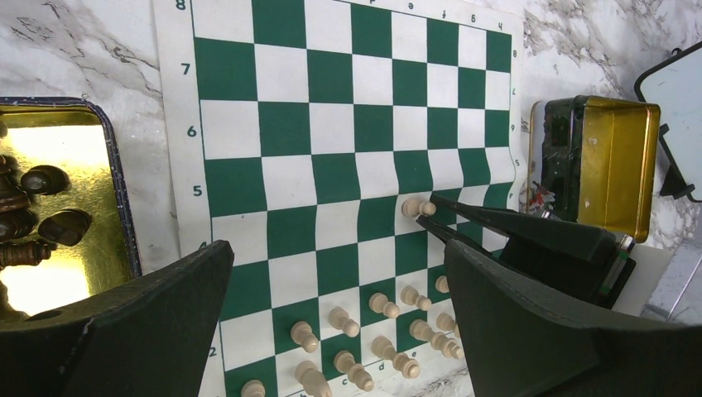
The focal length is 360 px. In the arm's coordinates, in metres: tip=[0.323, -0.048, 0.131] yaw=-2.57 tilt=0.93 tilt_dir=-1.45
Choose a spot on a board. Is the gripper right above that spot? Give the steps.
Board: at (342, 101)
Spot straight below the gripper: (259, 220)
Gap right in the picture ~ 0.063 m
Gap up in the picture ~ 0.087 m
Picture right, in the arm's axes = (cos(yaw), sin(yaw)) = (cos(-2.57), sin(-2.57)) = (-0.841, -0.541)
Picture up, in the arm's axes = (-sin(yaw), cos(yaw)) = (0.541, -0.841)
Move = gap right * picture right + gap up * picture up = 0.063 * (-0.841, -0.541) + 0.087 * (0.541, -0.841) = (-0.006, -0.107) m
New position = tip + move = (0.323, -0.048) + (-0.006, -0.107) = (0.317, -0.155) m
Distance to move = sqrt((-0.006)**2 + (-0.107)**2) = 0.107 m
Lined up (within 0.02 m)? 0.107 >= 0.02, so no
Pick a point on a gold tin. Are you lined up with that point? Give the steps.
Gold tin: at (593, 131)
Spot straight below the gripper: (259, 220)
Gap right in the picture ~ 0.420 m
Gap up in the picture ~ 0.088 m
Picture right, in the arm's axes = (cos(yaw), sin(yaw)) = (cos(-2.57), sin(-2.57)) = (-0.841, -0.541)
Picture up, in the arm's axes = (-sin(yaw), cos(yaw)) = (0.541, -0.841)
Move = gap right * picture right + gap up * picture up = 0.420 * (-0.841, -0.541) + 0.088 * (0.541, -0.841) = (-0.306, -0.301) m
New position = tip + move = (0.323, -0.048) + (-0.306, -0.301) = (0.017, -0.349) m
Distance to move = sqrt((-0.306)**2 + (-0.301)**2) = 0.429 m
Lined up (within 0.02 m)? 0.429 >= 0.02, so no
